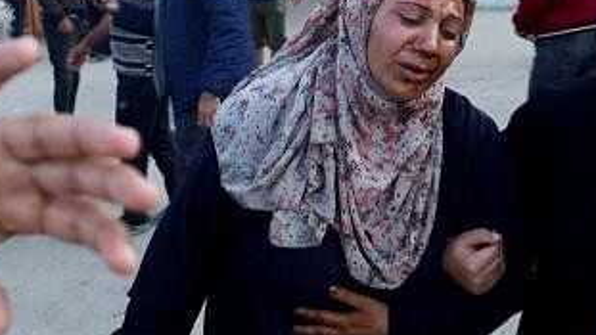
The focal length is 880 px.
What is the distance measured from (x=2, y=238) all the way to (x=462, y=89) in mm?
6499

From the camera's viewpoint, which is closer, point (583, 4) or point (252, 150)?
point (252, 150)

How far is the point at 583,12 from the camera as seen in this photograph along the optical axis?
437cm

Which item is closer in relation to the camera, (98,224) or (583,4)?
(98,224)

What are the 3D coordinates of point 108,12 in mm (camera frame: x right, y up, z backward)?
(-976, 798, -4470)

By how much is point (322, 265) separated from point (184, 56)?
2.30 metres

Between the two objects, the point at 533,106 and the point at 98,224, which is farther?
the point at 533,106

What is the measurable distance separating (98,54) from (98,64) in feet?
1.02

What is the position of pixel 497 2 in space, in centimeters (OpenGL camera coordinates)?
(271, 225, -1199)

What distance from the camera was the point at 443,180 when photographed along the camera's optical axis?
175cm

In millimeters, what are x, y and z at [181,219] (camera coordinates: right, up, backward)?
(-239, -105, -1806)

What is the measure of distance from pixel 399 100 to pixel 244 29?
2.19 metres

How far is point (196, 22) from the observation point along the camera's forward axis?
3817mm

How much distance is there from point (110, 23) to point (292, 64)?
278 centimetres

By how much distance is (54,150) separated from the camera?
2.65 feet

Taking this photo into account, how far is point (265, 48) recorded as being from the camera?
25.9 feet

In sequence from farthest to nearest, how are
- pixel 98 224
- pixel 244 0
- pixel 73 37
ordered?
1. pixel 73 37
2. pixel 244 0
3. pixel 98 224

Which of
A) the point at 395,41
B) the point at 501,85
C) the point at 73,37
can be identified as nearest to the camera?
the point at 395,41

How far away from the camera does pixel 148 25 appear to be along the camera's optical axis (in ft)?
13.4

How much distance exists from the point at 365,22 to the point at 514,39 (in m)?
7.97

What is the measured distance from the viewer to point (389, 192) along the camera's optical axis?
171 cm

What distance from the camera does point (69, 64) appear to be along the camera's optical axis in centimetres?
519

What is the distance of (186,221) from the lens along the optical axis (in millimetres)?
1802
